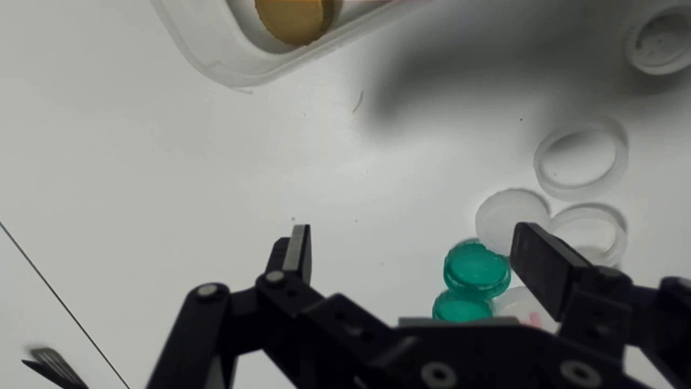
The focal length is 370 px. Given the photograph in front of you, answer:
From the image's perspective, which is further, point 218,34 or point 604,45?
point 218,34

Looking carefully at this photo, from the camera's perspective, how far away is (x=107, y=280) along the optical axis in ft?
1.127

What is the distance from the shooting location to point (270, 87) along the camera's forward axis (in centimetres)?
21.5

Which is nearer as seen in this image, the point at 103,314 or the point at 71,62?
the point at 71,62

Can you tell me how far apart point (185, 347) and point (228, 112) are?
171mm

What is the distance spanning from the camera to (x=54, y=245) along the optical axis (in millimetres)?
337

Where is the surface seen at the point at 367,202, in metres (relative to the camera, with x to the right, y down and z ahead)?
(0.018, 0.005, 0.237)

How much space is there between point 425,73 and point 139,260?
10.99 inches

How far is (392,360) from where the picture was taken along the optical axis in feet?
0.242

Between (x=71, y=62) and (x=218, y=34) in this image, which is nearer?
(x=218, y=34)

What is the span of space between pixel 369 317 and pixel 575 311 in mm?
51

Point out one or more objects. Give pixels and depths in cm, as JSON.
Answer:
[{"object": "small cap", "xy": [662, 46], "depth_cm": 16.1}, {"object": "white cap", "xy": [505, 216], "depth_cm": 21.5}]

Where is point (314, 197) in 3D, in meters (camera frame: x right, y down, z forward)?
(-0.017, 0.002, 0.244)

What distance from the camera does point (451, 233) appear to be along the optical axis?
0.764ft

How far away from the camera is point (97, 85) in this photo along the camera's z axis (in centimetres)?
24.2

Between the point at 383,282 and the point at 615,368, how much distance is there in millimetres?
199

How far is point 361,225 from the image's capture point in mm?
246

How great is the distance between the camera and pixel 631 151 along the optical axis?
0.185m
